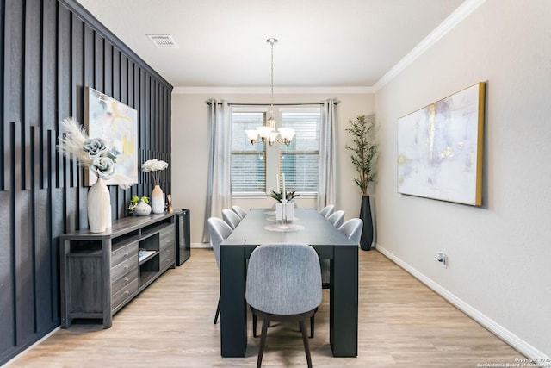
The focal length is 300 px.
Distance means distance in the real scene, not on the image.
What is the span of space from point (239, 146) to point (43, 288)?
11.4 ft

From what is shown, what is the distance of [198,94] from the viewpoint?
16.5 feet

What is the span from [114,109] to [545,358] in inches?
162

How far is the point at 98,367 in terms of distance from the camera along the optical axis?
6.27ft

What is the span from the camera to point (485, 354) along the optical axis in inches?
79.4

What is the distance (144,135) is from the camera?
400 cm

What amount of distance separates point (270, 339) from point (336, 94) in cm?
406

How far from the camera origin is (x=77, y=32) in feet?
8.64

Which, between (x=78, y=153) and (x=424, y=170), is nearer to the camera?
(x=78, y=153)

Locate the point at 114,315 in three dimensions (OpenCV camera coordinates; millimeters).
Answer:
(-1424, 1162, 2607)

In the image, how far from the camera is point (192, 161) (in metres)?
5.07

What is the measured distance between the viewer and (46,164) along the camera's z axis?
226 centimetres

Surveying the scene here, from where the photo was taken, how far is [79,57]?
266 cm

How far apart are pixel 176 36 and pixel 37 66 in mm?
1388

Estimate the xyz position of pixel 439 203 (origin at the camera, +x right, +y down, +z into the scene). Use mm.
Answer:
(1688, 204, 3043)

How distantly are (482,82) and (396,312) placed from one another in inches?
81.7

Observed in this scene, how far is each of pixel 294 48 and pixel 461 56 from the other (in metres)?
1.71

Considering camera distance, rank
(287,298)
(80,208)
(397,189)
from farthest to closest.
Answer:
(397,189) > (80,208) > (287,298)

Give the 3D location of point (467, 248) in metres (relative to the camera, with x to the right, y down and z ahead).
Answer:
(1.69, 0.57, 2.61)

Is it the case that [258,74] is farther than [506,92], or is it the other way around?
[258,74]

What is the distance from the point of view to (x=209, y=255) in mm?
4602

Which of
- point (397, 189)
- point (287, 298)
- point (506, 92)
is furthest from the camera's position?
point (397, 189)
